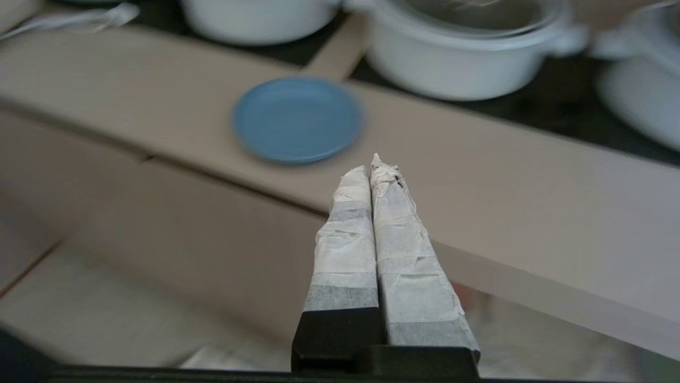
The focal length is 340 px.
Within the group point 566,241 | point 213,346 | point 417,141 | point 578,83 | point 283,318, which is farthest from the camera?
point 213,346

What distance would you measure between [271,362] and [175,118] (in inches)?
37.05

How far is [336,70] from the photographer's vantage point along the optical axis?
2.110ft

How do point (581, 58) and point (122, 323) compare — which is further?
point (122, 323)

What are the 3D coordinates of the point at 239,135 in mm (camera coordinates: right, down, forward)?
(-151, -84, 503)

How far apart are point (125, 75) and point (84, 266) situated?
1147 mm

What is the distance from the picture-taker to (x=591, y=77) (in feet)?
2.172

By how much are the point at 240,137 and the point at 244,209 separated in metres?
0.111

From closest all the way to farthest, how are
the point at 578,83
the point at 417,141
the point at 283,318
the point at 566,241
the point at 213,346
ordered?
the point at 566,241 < the point at 417,141 < the point at 578,83 < the point at 283,318 < the point at 213,346

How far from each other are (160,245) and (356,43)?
64.0 centimetres

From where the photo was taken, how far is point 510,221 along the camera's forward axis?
0.453 m

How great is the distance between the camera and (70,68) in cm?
61.6

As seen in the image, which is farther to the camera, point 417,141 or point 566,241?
point 417,141

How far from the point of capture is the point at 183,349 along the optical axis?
1201mm

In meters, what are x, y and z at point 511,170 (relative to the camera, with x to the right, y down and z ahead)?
(0.250, -0.032, 0.507)

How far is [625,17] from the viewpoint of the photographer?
75.8 cm

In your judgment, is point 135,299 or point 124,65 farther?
point 135,299

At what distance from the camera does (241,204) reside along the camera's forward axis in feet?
1.704

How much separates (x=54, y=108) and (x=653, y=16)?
1010 mm

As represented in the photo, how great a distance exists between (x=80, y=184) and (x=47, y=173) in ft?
0.308

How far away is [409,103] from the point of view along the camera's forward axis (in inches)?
23.31

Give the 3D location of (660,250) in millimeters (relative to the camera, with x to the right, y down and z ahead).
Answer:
(405, 74, 434)

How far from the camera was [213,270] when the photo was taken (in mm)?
799
